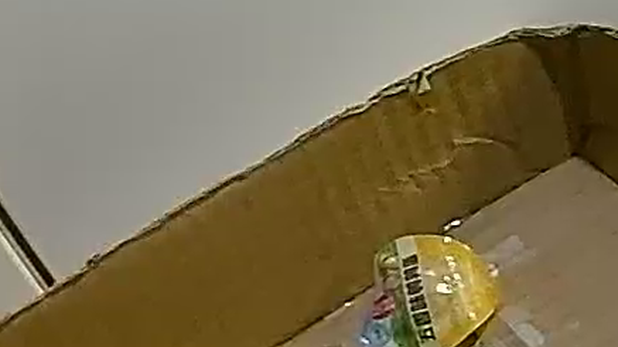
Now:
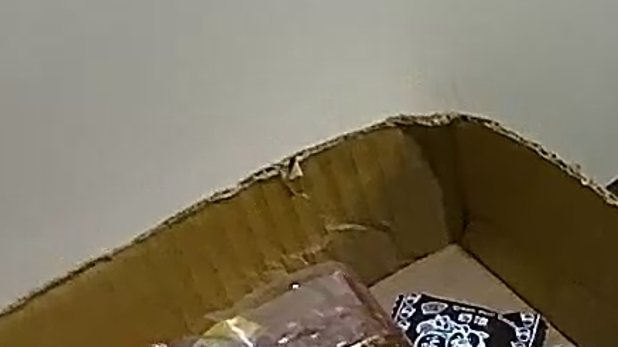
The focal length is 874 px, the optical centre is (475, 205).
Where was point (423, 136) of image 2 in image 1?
[544, 48]
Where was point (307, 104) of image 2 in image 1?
[422, 30]
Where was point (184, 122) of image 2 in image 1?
[304, 50]
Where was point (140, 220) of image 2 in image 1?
[263, 149]
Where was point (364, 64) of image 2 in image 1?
out of view
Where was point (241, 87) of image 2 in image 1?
[358, 14]
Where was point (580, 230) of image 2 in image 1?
out of view
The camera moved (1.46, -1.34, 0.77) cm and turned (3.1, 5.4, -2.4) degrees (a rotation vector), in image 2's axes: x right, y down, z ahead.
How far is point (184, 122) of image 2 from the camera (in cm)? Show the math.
Same point in image 1: (304, 50)
Lens distortion: too large to triangulate
Depth by eye: about 30.1 cm
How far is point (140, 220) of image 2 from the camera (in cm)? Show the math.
Same point in image 1: (263, 149)
Lens distortion: too large to triangulate
Depth by eye: about 30.8 cm
